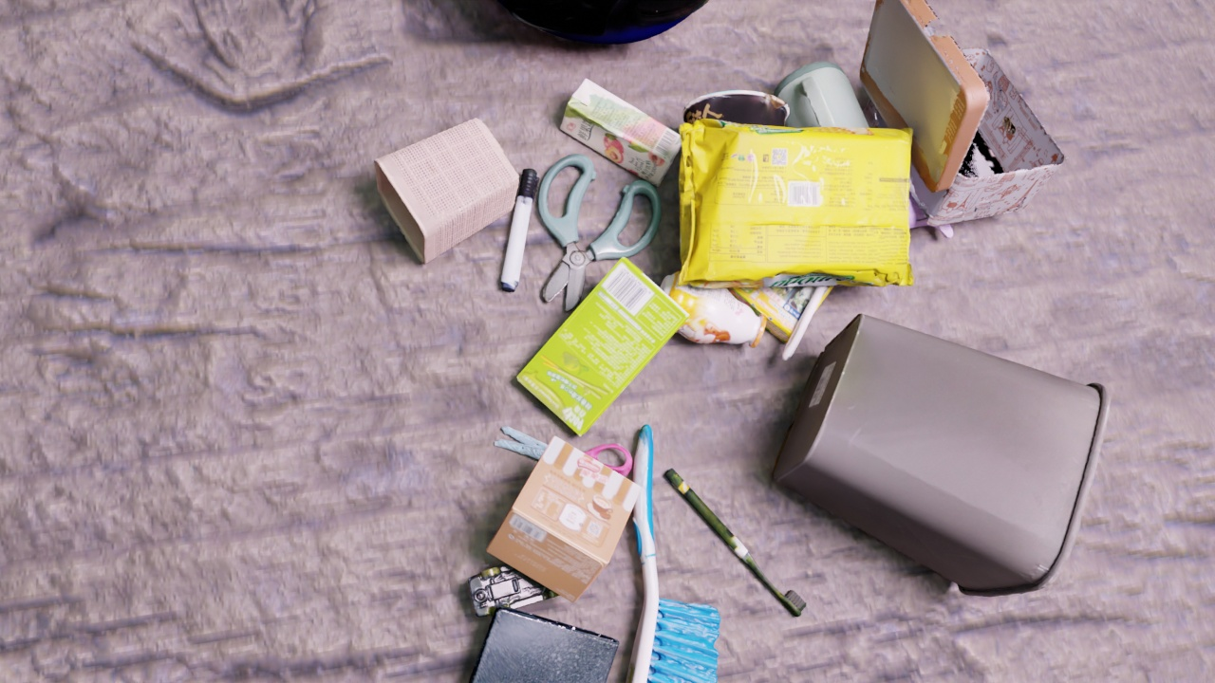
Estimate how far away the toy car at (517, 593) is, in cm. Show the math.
Edge pixels: (473, 610), (554, 592)
Physical span across the line of sight ≈ 7.5 cm
Apparent span = √((554 − 473)² + (610 − 592)²) = 83 px
Focal length ≈ 870 px
Distance = focal length × physical span ÷ apparent span = 870 × 7.5 ÷ 83 = 78.6 cm
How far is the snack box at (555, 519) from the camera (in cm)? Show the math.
Edge pixels: (602, 463), (533, 580)
Physical span across the line of sight ≈ 12.0 cm
Apparent span = √((602 − 533)² + (580 − 463)²) = 136 px
Distance = focal length × physical span ÷ apparent span = 870 × 12.0 ÷ 136 = 76.8 cm
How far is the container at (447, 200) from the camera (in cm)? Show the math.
Edge pixels: (391, 216), (502, 148)
Physical span across the line of sight ≈ 12.6 cm
Apparent span = √((502 − 391)² + (216 − 148)²) = 130 px
Distance = focal length × physical span ÷ apparent span = 870 × 12.6 ÷ 130 = 84.3 cm
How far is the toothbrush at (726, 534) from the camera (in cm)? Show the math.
Edge pixels: (664, 473), (801, 611)
Physical span across the line of sight ≈ 18.8 cm
Apparent span = √((801 − 664)² + (611 − 473)²) = 194 px
Distance = focal length × physical span ÷ apparent span = 870 × 18.8 ÷ 194 = 84.3 cm
